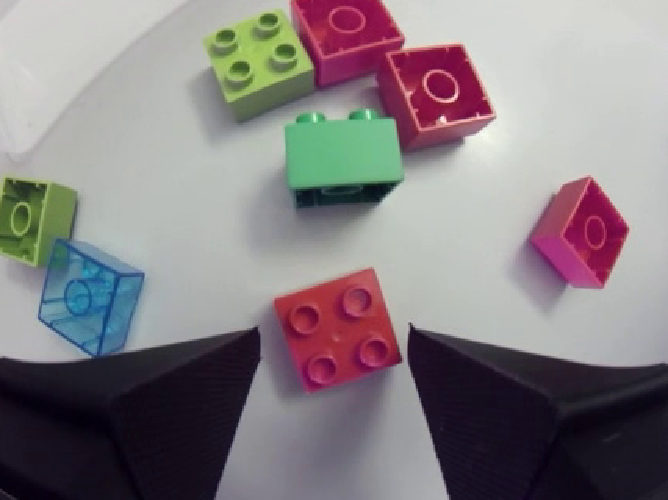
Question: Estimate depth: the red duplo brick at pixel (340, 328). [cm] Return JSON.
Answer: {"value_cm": 10.3}

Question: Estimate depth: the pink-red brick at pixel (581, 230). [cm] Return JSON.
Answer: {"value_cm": 11.2}

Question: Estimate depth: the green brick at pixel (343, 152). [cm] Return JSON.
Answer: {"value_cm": 9.4}

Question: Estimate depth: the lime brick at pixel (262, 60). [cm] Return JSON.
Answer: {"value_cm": 10.7}

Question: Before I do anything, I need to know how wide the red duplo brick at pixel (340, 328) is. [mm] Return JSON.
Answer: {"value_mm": 32}

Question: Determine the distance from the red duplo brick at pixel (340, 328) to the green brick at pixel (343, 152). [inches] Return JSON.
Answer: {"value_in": 2.0}

